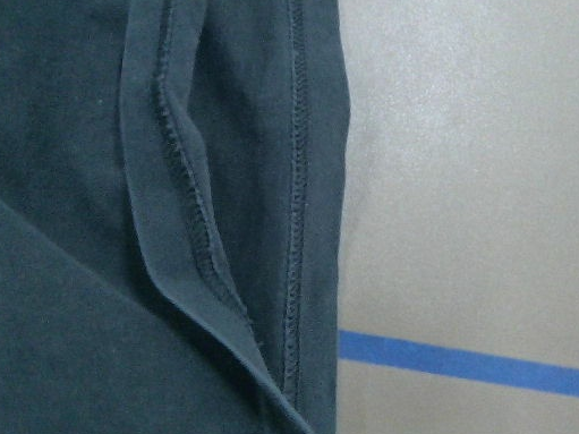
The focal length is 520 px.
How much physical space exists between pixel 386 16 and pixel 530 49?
0.061 metres

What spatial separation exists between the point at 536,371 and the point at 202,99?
0.157m

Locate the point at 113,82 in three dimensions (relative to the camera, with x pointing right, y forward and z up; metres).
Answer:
(-0.066, 0.196, 0.051)

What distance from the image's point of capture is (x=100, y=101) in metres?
0.195

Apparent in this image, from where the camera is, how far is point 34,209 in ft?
0.635

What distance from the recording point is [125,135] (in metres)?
0.192

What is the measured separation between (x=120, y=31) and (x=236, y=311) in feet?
0.371

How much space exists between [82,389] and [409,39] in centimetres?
18.0

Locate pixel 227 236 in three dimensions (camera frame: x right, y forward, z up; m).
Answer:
(-0.023, 0.193, -0.007)

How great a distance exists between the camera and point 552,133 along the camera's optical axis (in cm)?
20.6

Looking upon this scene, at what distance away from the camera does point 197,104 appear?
0.640 ft

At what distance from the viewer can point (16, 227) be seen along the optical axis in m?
0.192

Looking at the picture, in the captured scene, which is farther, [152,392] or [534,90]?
[534,90]

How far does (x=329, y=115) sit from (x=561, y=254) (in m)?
0.102

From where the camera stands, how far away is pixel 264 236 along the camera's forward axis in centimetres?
18.8

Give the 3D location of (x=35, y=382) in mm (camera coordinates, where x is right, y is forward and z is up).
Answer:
(-88, 184, -57)

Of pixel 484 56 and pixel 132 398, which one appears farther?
pixel 484 56

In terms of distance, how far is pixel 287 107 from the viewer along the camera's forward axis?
0.187 meters

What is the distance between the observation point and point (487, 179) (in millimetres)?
200

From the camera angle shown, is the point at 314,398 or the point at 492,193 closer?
the point at 314,398
